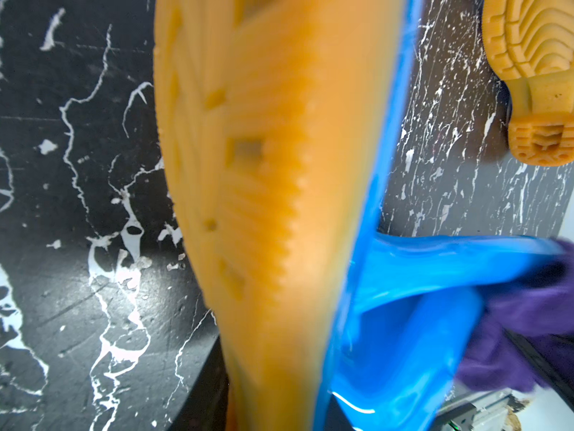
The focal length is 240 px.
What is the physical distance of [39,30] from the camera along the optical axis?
87 mm

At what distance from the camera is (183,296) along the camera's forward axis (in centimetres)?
14.2

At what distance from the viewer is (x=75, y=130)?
0.10 m

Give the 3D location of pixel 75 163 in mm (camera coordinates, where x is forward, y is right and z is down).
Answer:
(102, -99, -23)

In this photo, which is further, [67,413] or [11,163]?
[67,413]

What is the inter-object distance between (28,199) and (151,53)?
0.09 m

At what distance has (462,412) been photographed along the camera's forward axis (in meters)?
0.42

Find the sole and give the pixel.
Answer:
(260, 187)

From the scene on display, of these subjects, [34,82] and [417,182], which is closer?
[34,82]

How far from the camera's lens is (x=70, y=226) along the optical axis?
0.10 metres

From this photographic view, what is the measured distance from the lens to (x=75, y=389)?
119 millimetres

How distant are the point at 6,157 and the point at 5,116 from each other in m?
0.02

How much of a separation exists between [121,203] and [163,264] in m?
0.04

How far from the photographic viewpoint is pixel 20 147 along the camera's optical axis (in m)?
0.09

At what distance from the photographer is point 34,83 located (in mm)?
89

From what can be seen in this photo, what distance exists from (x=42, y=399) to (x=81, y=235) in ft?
0.27

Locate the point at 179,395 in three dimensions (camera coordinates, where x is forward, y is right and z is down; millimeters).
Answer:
(154, -71, 111)

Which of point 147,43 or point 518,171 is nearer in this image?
point 147,43
